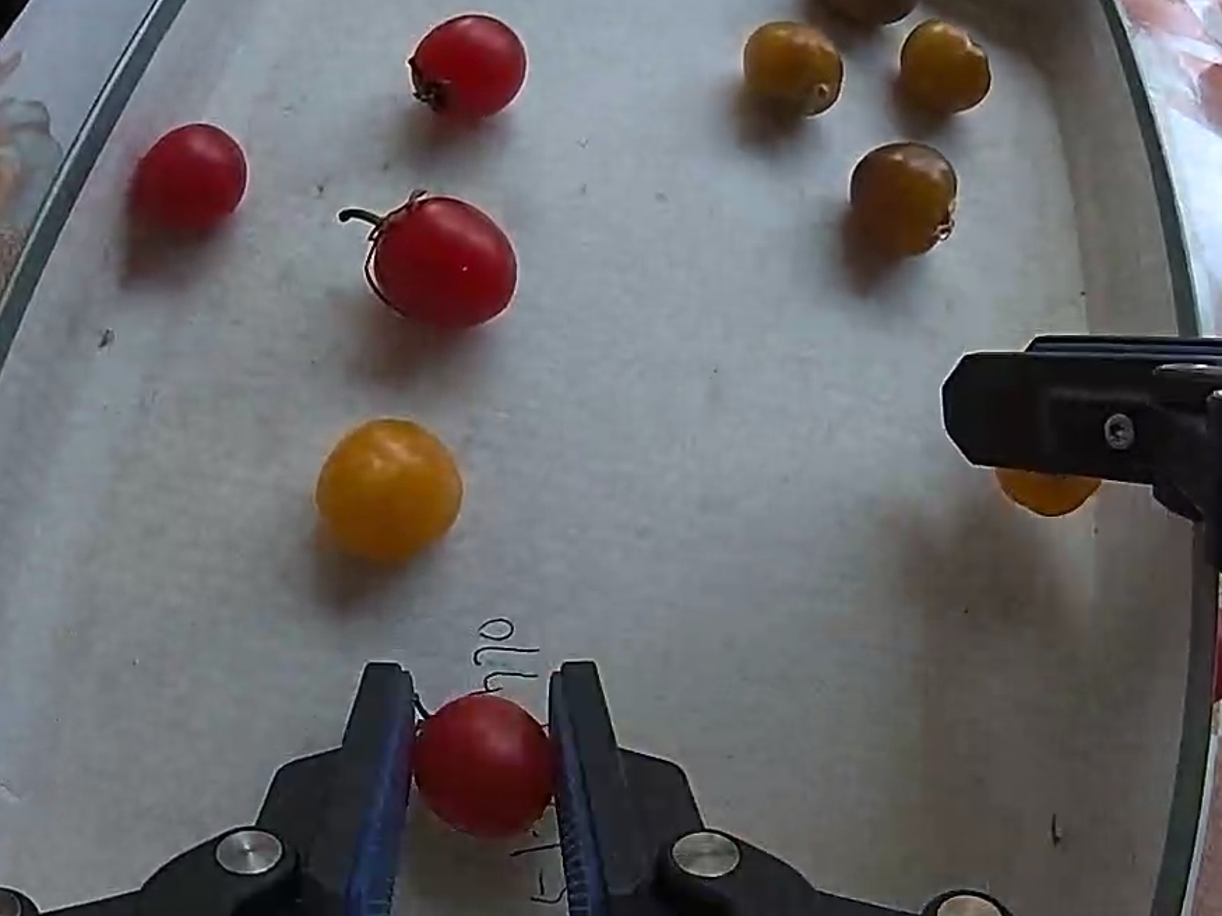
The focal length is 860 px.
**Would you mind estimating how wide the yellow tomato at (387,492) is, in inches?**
I'd estimate 0.9in.

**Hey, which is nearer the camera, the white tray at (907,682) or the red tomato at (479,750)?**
The red tomato is closer to the camera.

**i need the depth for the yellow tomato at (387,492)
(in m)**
It's about 0.125m away.

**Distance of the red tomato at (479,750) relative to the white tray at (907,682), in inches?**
Straight line: 3.1in.

